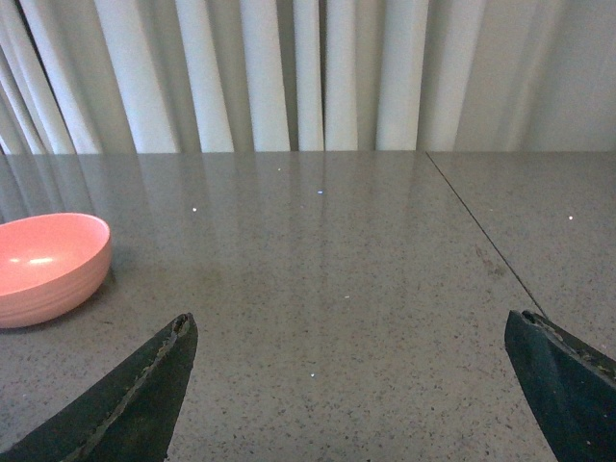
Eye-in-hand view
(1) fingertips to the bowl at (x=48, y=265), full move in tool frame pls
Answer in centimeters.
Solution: left by 26.4, then down by 14.2, then forward by 23.2
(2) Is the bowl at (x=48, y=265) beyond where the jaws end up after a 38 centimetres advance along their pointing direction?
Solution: Nope.
